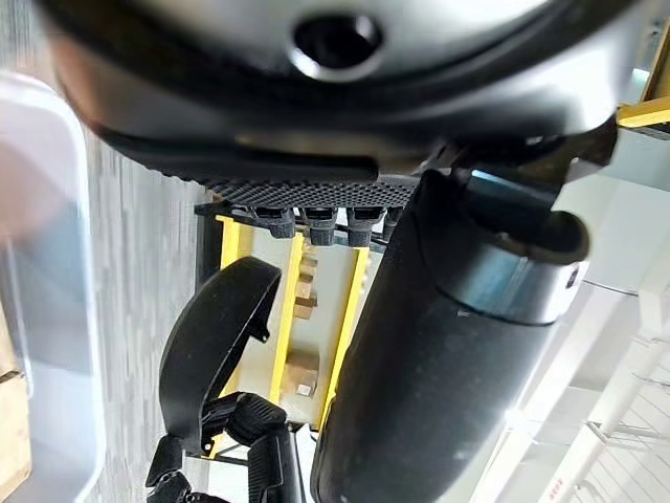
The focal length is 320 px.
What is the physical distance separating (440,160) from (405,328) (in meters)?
0.030

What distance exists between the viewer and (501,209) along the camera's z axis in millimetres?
49

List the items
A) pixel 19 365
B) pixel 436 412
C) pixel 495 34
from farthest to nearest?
1. pixel 19 365
2. pixel 436 412
3. pixel 495 34

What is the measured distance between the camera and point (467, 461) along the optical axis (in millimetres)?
67

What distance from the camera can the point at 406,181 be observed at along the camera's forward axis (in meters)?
0.063

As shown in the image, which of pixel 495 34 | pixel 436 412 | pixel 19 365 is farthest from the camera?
pixel 19 365

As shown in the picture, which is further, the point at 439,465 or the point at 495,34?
the point at 439,465

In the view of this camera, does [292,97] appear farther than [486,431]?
No

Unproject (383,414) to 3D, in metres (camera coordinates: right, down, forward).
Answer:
(0.007, 0.031, 0.065)

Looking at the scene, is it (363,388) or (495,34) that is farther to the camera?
(363,388)

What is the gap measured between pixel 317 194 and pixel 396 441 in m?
0.064

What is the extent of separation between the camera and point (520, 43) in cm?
3.7

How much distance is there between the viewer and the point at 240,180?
6.8cm

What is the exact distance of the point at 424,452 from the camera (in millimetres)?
66

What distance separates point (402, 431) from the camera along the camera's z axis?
65 mm

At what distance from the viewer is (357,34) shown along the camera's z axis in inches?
1.47

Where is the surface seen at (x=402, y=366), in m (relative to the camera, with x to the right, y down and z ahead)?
(0.010, 0.019, 0.060)

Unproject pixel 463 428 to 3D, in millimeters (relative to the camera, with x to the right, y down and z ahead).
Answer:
(23, 32, 63)

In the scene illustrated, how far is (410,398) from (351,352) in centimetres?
1.8

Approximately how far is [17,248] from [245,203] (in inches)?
17.18

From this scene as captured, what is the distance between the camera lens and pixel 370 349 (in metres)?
0.067
